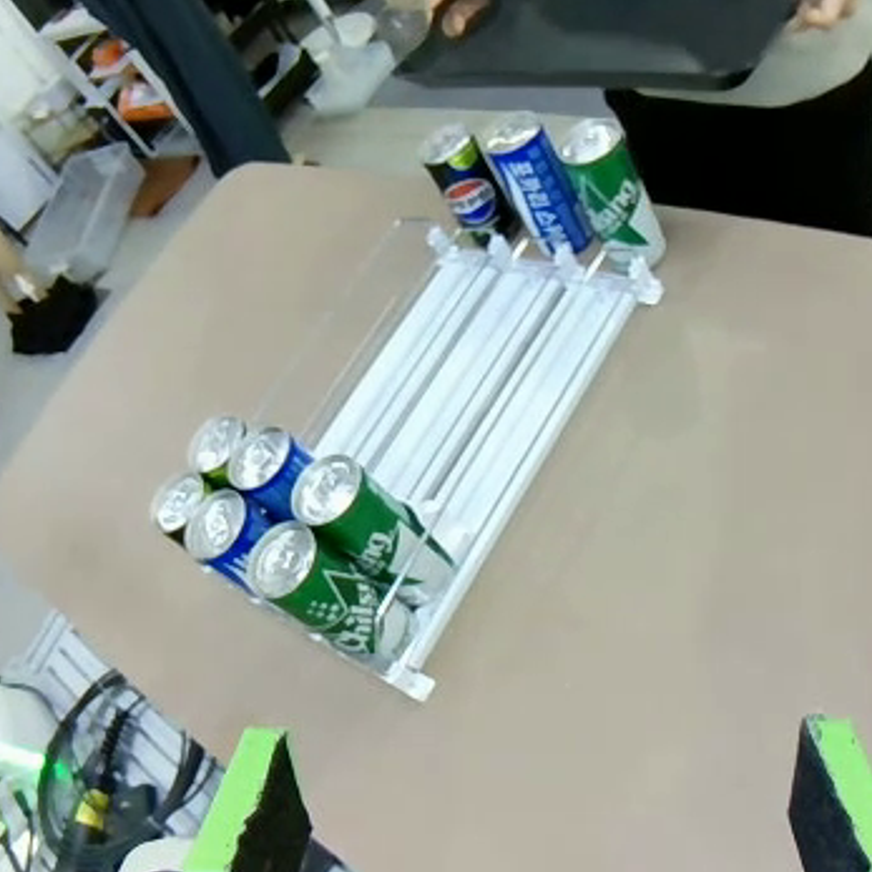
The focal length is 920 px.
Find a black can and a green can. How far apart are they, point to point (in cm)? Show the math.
Black can: pixel (451, 154), depth ≈ 76.2 cm
Green can: pixel (601, 169), depth ≈ 67.3 cm
Gap across the image ≈ 13.4 cm
Depth gap = 76.2 − 67.3 = 8.9 cm
Straight-line distance = √(gap across the image² + depth gap²) = √(13.4² + 8.9²) = 16.1 cm
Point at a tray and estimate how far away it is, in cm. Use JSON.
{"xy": [652, 6], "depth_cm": 71.3}
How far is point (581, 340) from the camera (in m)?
0.739
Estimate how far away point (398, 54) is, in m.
3.004
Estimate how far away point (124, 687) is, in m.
0.927
